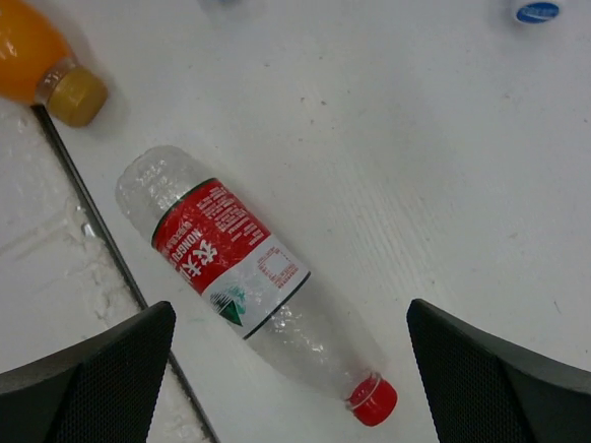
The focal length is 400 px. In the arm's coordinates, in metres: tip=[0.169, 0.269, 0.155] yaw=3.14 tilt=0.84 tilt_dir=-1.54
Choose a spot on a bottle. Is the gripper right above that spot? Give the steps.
Bottle: pixel (253, 281)
Where the gripper would land: (297, 274)
Error right in the picture ≈ -0.026 m
Error up in the picture ≈ -0.004 m
Picture right, in the arm's axes = (cos(yaw), sin(yaw)) = (cos(3.14), sin(3.14)) = (-1.000, 0.002)
Picture up, in the arm's axes = (-sin(yaw), cos(yaw)) = (-0.002, -1.000)
Move = error right * picture right + error up * picture up = -0.026 * (-1.000, 0.002) + (-0.004) * (-0.002, -1.000) = (0.026, 0.004) m
Target = tip + move = (0.169, 0.269) + (0.026, 0.004) = (0.195, 0.273) m
Distance to move = sqrt(0.026^2 + 0.004^2) = 0.026 m
Lined up (within 0.02 m)? 0.026 >= 0.02, so no
